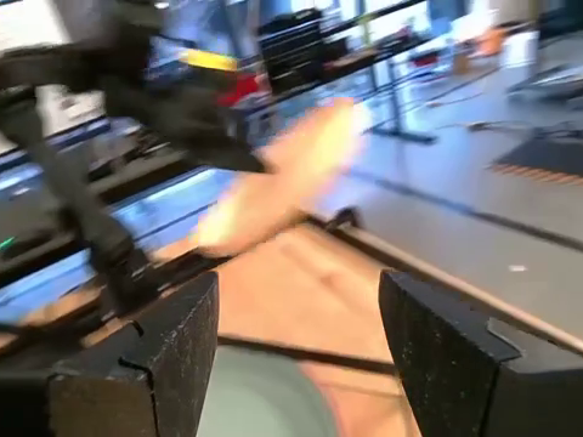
<question>How far would I have to move to get from the surface at column 476, row 222 to the surface at column 95, row 270 in a straight line? (in feet)</question>
<answer>6.9 feet.</answer>
<question>How far would I have to move to get from the surface at column 391, row 33 to the surface at column 464, row 264 in a straight line? (in feet)</question>
<answer>6.9 feet.</answer>
<question>How far would I have to move to get from the surface at column 579, row 79 to the surface at column 266, row 406 in a straight line? (in feet)</question>
<answer>13.1 feet.</answer>
<question>Checking: how far is the surface at column 476, row 222 from my camera right now? (in feet)</question>
<answer>7.4 feet.</answer>
